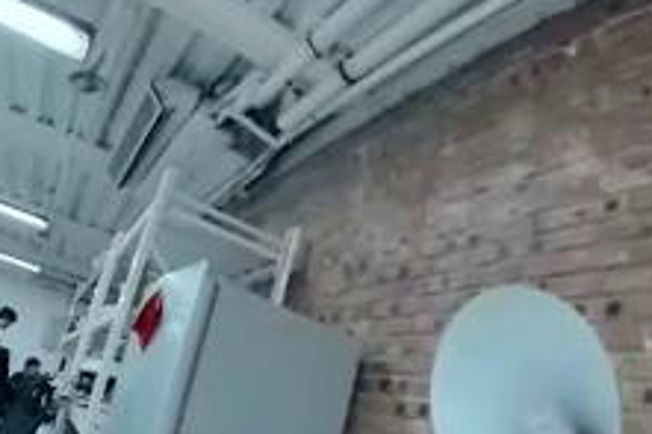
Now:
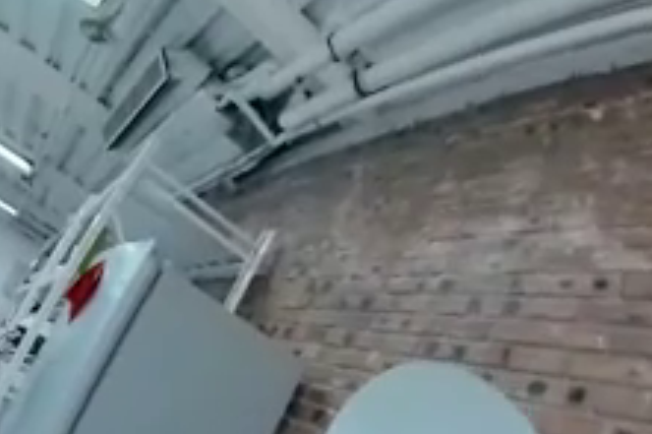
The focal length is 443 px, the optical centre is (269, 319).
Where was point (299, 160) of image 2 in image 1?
[303, 156]
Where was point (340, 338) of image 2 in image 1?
[387, 309]
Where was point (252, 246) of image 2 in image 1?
[281, 246]
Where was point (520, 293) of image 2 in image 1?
[541, 231]
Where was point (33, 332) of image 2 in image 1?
[103, 373]
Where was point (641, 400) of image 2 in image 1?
out of view
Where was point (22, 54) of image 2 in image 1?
[14, 119]
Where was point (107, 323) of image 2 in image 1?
[182, 346]
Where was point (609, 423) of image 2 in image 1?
[646, 326]
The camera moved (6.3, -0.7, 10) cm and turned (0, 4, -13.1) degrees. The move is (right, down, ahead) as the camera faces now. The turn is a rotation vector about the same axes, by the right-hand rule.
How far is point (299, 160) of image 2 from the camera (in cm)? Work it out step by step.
In image 1: (303, 156)
Lens distortion: small
Without the rotation = (303, 156) rotated by (0, -4, 13.1) degrees = (308, 165)
Shift in x = 308 − 299 = 9 px, too small to triangulate
Estimated depth ≈ 221.5 cm
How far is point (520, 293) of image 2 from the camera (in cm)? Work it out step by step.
In image 1: (541, 231)
Lens distortion: too large to triangulate
Estimated depth ≈ 92.5 cm
